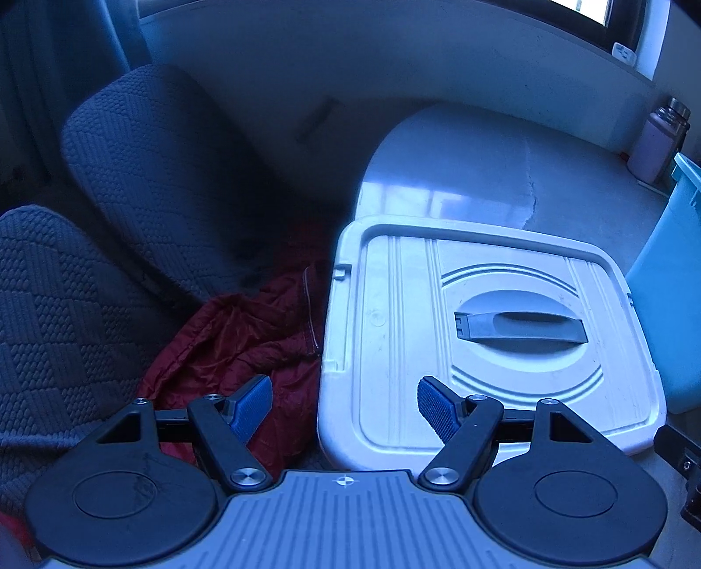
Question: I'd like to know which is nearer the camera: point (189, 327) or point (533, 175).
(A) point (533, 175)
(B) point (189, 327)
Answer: (A) point (533, 175)

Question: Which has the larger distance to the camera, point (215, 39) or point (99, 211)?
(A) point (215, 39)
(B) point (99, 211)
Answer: (A) point (215, 39)

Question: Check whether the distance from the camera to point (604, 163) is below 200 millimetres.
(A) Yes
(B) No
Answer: (B) No

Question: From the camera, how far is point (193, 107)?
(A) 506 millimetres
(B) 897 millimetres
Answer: (A) 506 millimetres

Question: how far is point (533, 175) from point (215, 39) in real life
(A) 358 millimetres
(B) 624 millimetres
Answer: (B) 624 millimetres

